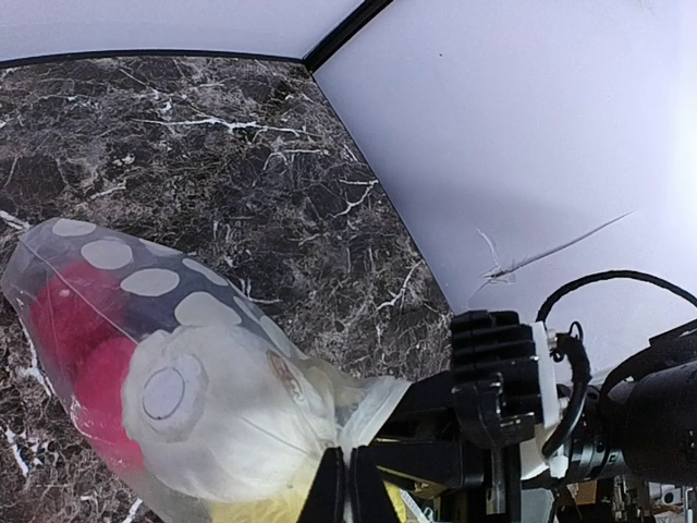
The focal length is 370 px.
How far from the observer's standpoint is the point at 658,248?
50.9 centimetres

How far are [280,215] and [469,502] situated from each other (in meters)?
0.41

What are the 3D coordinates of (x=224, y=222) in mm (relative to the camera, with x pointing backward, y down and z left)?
(-423, -47, 134)

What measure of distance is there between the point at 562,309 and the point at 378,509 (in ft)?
2.43

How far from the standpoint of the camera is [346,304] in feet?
1.68

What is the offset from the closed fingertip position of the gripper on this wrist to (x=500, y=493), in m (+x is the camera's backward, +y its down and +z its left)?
(-0.043, 0.049, -0.070)

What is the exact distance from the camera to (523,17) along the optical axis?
1.681 ft

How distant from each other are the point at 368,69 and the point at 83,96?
56.2cm

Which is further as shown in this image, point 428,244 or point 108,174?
point 428,244

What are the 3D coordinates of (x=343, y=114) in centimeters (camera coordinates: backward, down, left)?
(-77.9, -32.5, -1.0)

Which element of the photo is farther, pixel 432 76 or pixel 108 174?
pixel 432 76

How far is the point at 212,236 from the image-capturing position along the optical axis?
0.40 metres

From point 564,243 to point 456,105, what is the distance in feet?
1.09

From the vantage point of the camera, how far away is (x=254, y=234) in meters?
0.45

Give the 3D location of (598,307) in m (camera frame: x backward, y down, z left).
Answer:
(-0.610, 0.088, -0.510)

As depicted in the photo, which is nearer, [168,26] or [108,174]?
[108,174]

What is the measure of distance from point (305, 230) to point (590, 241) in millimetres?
518

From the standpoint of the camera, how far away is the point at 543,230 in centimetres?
63.2

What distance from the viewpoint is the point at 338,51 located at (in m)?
0.73

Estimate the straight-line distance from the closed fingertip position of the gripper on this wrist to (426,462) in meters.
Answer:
0.07

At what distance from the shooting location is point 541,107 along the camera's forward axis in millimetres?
559

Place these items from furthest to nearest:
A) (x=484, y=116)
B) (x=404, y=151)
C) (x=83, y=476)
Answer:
(x=404, y=151) > (x=484, y=116) > (x=83, y=476)

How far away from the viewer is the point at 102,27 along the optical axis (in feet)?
1.15

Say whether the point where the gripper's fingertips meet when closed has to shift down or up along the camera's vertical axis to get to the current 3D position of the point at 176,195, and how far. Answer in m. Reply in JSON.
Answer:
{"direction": "up", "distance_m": 0.129}

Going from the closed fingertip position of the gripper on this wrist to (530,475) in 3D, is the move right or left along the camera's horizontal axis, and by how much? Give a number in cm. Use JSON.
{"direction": "right", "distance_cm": 9.0}

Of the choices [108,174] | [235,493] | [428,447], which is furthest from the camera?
[108,174]

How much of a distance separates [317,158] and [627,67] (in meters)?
0.57
